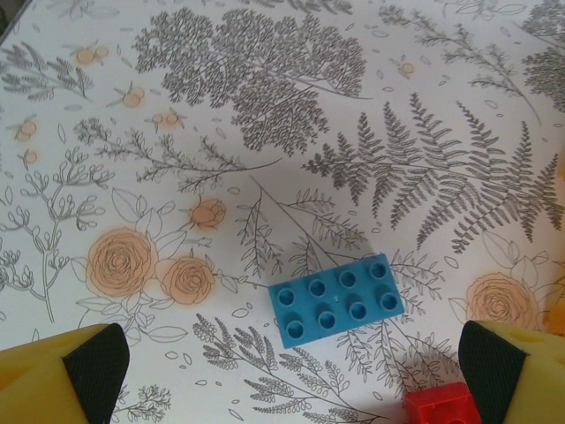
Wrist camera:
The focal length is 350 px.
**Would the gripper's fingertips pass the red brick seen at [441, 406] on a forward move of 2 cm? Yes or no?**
No

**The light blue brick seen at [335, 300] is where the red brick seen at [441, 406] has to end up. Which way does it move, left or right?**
Left

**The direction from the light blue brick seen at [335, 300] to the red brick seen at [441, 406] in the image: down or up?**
Down

